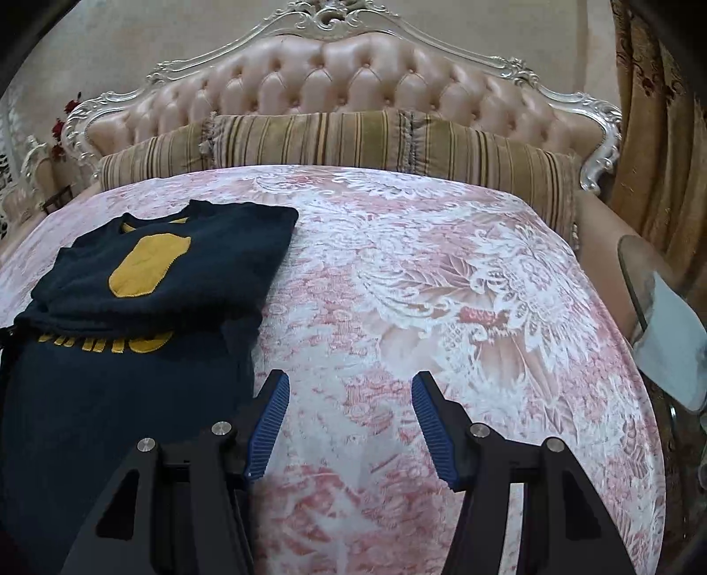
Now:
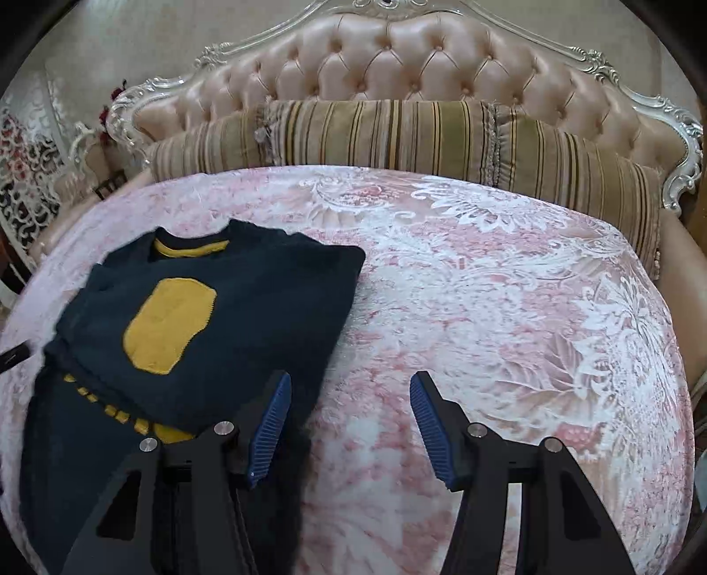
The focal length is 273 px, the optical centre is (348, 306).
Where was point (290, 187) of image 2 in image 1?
[235, 181]
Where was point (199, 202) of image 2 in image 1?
[157, 198]
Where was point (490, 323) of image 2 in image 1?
[392, 249]
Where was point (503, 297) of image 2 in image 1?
[402, 234]
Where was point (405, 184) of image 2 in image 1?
[328, 174]
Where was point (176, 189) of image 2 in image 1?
[133, 191]
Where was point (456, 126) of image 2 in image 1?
[375, 132]
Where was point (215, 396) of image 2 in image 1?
[191, 286]
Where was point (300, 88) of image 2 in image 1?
[241, 104]
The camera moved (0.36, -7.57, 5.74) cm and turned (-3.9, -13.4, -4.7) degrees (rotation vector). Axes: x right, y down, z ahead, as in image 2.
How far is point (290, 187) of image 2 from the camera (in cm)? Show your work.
In image 1: (235, 181)
Lens distortion: too large to triangulate
Estimated depth ≈ 31.7 cm
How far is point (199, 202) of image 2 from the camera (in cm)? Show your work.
In image 1: (157, 198)
Lens distortion: too large to triangulate
Estimated depth ≈ 33.4 cm
